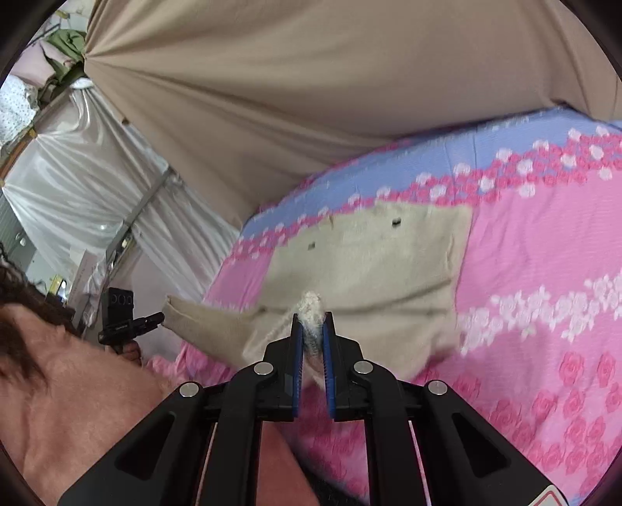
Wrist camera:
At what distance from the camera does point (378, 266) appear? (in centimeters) 41.6 cm from the camera.
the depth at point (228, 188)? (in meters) About 0.958 m.
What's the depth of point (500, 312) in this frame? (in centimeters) 23.0 cm or so.
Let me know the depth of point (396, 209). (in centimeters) About 46.3 cm.
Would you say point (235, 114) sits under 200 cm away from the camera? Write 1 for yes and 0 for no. 1
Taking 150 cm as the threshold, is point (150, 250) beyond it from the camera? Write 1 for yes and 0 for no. 0
